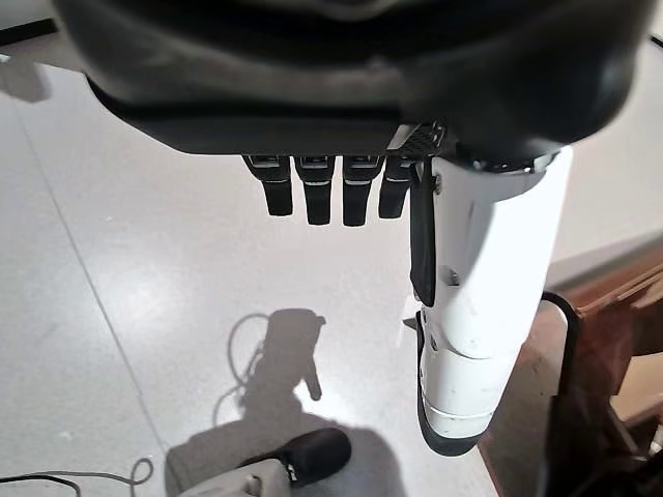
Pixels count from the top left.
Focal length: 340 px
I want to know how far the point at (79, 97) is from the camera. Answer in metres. 0.806 m
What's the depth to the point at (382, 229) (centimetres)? 73.0 cm
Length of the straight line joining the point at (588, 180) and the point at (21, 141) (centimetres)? 131.6 cm
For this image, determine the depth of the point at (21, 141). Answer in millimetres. 736 mm
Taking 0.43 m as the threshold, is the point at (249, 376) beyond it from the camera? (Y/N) Y
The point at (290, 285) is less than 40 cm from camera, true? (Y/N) N
